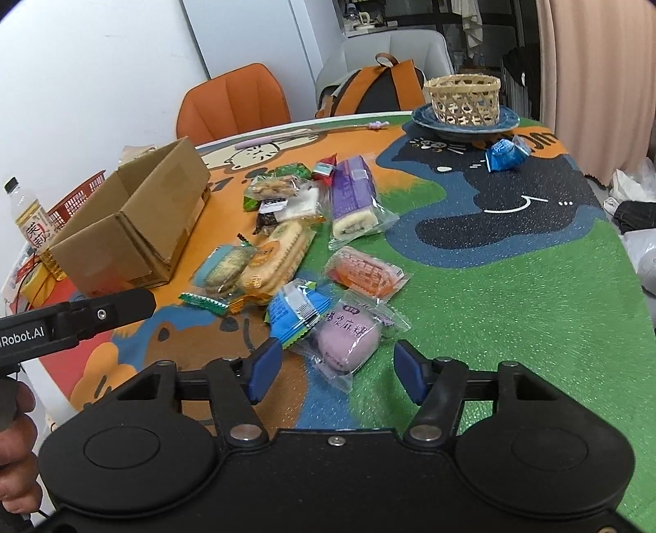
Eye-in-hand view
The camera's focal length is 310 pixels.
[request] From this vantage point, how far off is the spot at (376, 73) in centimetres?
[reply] 75.2
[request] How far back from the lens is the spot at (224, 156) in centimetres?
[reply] 56.8
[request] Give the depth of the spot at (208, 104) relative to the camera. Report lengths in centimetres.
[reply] 106.4
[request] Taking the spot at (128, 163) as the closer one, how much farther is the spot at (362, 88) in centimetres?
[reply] 37.1
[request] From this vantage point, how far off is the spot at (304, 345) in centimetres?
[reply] 19.8
